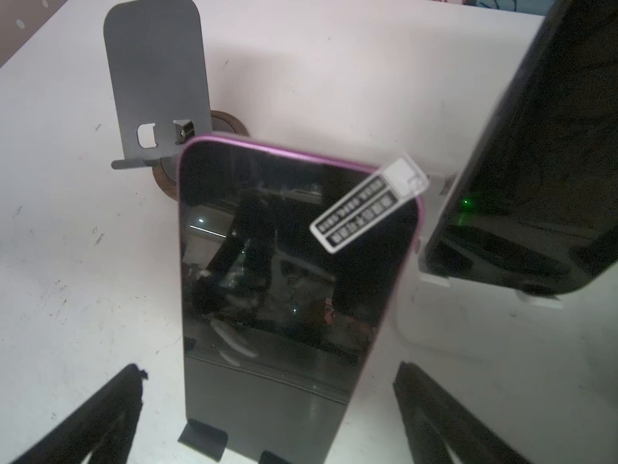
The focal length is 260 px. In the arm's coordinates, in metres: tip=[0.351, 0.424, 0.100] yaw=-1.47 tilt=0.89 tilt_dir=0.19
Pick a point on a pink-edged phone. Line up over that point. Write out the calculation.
Pink-edged phone: at (295, 281)
Where the gripper would land: (274, 376)
Error right in the image ≈ 0.011 m
Error up in the image ≈ 0.027 m
Image right, in the arm's axes = (cos(yaw), sin(yaw)) = (cos(-1.47), sin(-1.47)) = (0.101, -0.995)
Image up, in the arm's axes = (-sin(yaw), cos(yaw)) = (0.995, 0.101)
Move = error right × image right + error up × image up = 0.011 × (0.101, -0.995) + 0.027 × (0.995, 0.101) = (0.028, -0.008) m
New position = tip + move = (0.351, 0.424) + (0.028, -0.008) = (0.379, 0.416) m
Length of the move = √(0.028² + (-0.008)²) = 0.029 m
Lined up already (within 0.02 m)? 0.029 ≥ 0.02, so no
